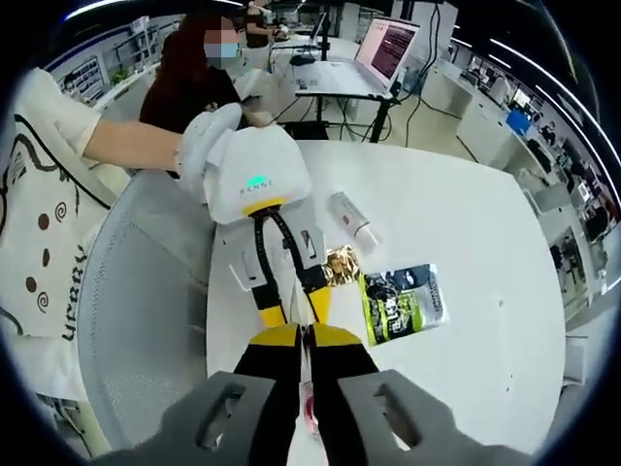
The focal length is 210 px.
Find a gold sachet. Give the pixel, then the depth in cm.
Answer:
(340, 264), 32.9 cm

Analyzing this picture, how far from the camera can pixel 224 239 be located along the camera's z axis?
166 mm

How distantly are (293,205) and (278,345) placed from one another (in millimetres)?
115

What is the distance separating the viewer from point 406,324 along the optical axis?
0.28 metres

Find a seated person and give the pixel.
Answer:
(199,78)

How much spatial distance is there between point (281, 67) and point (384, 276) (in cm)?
173.3

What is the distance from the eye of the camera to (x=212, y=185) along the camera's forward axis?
0.12m

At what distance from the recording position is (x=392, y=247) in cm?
35.1

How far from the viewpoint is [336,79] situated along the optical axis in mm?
472

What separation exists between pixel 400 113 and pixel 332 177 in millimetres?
2567

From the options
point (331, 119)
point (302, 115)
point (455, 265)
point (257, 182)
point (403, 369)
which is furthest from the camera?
point (331, 119)

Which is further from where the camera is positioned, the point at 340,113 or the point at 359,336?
the point at 340,113

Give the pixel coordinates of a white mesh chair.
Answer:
(146, 311)

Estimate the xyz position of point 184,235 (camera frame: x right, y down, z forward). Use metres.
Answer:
(-0.209, 0.004, 0.307)

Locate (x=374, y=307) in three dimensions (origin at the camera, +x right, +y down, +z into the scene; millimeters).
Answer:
(103, 115, 294)

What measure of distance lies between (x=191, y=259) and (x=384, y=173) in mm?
450

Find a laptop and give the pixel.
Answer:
(388,49)

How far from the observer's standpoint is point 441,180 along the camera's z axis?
463 mm

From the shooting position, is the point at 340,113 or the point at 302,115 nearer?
the point at 302,115

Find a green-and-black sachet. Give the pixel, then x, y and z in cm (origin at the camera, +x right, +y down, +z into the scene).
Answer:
(403, 303), at (15.5, 11.4, 29.5)

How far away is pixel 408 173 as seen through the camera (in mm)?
461

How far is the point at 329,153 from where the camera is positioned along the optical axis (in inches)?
18.66
